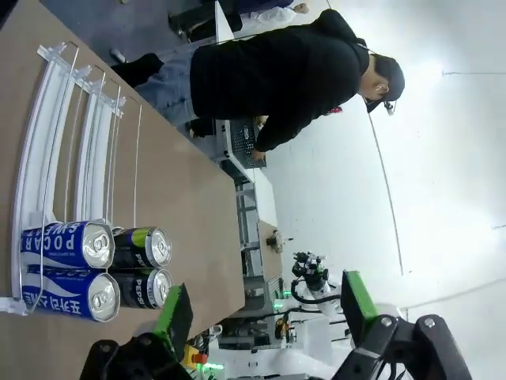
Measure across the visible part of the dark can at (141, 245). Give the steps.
Real size ≈ 5.3 cm
Opposite edges: (141, 227), (141, 267)
Size in pixels = 267 − 227 = 40 px
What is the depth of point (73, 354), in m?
0.320
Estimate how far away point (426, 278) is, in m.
4.066
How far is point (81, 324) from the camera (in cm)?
35.7
